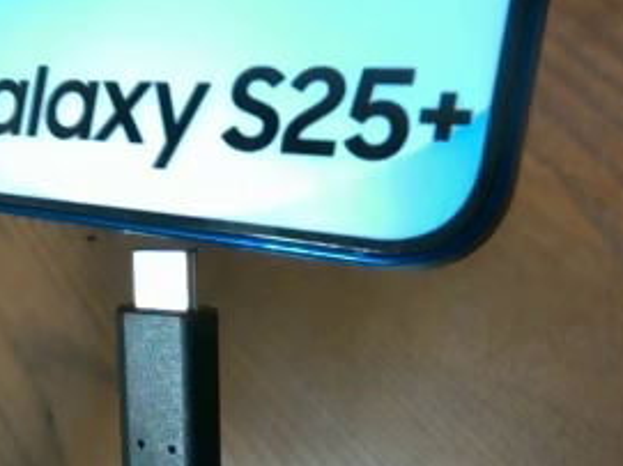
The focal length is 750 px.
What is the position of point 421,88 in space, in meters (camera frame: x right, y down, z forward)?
(0.010, -0.013, 0.074)

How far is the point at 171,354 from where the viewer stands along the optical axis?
83 mm

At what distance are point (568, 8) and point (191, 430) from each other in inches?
12.25

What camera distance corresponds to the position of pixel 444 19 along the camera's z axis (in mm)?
75

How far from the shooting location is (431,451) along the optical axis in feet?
1.056

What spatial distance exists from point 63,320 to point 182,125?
1.114 feet

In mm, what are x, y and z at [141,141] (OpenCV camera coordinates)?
(-19, -10, 81)

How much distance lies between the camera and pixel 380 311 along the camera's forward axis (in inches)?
13.43

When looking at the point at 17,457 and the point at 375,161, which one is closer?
the point at 375,161

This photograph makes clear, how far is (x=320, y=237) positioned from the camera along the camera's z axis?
7.4 cm

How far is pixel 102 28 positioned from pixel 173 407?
1.74 inches

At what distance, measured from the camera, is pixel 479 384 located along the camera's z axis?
322mm

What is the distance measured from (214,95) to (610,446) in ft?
0.894

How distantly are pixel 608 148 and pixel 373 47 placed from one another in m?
0.276

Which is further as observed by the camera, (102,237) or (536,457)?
(102,237)

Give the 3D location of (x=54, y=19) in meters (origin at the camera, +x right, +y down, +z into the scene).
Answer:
(-0.031, -0.026, 0.087)

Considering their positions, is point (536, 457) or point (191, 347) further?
point (536, 457)

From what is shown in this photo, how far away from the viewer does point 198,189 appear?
3.09 inches

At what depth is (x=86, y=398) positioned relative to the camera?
37.8cm

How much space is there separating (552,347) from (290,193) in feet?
0.870

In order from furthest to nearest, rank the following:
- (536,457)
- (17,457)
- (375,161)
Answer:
(17,457) > (536,457) > (375,161)

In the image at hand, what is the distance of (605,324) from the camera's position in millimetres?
314

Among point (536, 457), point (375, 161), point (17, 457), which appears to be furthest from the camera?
point (17, 457)
